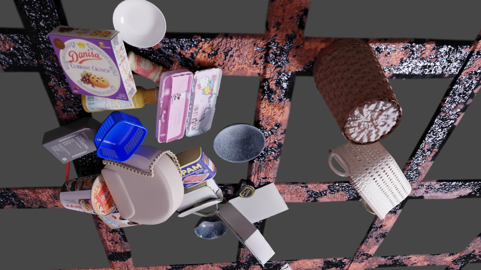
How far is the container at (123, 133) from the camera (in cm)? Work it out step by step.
Edges: (130, 115), (108, 159)
Actual size ≈ 12.1 cm
Apparent size = sqrt((130 - 108)^2 + (159 - 115)^2) = 49 px
Focal length ≈ 340 px
Distance = focal length * actual size / apparent size = 340 * 12.1 / 49 = 84.0 cm
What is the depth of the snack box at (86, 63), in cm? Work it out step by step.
Edges: (49, 33), (131, 98)
Actual size ≈ 22.2 cm
Apparent size = sqrt((131 - 49)^2 + (98 - 33)^2) = 105 px
Distance = focal length * actual size / apparent size = 340 * 22.2 / 105 = 71.9 cm
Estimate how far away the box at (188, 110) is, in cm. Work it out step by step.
Edges: (181, 69), (181, 138)
Actual size ≈ 16.6 cm
Apparent size = 138 - 69 = 69 px
Distance = focal length * actual size / apparent size = 340 * 16.6 / 69 = 81.8 cm
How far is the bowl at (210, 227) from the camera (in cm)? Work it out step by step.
Edges: (193, 229), (227, 229)
Actual size ≈ 11.4 cm
Apparent size = 227 - 193 = 34 px
Distance = focal length * actual size / apparent size = 340 * 11.4 / 34 = 114.0 cm
